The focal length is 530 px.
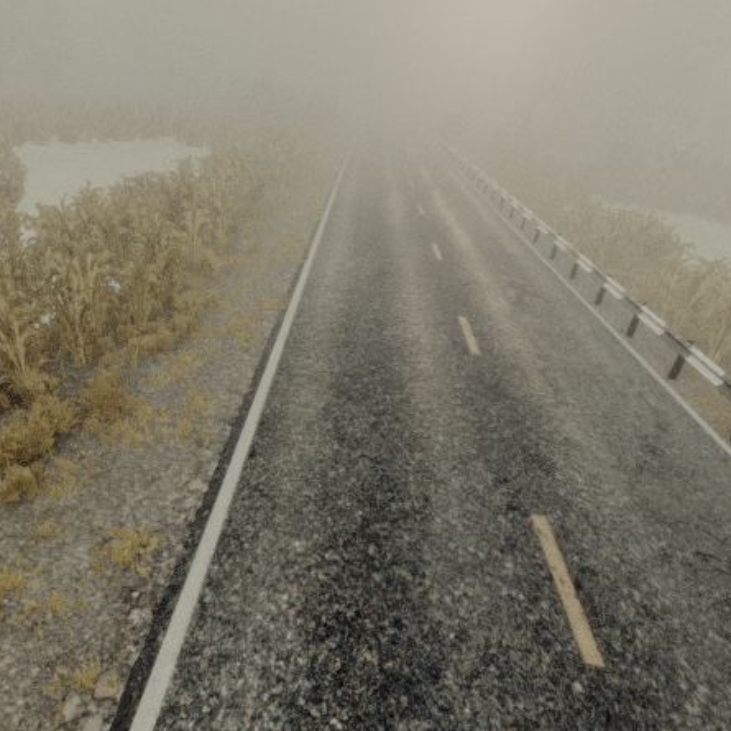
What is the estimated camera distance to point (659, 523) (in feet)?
22.9

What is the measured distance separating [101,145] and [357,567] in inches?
1221

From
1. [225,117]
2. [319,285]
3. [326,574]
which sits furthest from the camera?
[225,117]

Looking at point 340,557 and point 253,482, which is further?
point 253,482

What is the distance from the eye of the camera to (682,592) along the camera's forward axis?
6056 mm

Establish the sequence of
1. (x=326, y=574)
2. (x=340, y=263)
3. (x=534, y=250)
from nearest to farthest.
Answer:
(x=326, y=574) → (x=340, y=263) → (x=534, y=250)

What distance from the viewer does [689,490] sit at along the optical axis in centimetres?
774

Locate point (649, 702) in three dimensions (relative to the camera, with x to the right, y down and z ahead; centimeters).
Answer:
(229, 275, 489)

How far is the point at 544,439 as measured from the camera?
26.5 ft

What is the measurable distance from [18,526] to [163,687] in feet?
8.09

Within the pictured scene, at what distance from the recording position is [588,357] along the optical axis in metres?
11.1

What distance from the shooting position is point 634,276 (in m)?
16.9

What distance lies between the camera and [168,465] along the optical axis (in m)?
6.48

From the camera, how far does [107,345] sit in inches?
331

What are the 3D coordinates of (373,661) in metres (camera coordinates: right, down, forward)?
(0.03, 2.46, 4.67)

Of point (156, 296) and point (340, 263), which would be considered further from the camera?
point (340, 263)

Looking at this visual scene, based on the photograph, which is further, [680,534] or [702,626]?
[680,534]

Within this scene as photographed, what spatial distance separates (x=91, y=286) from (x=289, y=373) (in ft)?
11.2

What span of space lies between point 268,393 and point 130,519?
2938mm

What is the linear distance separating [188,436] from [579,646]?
491cm

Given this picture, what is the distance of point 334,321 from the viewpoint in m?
10.6
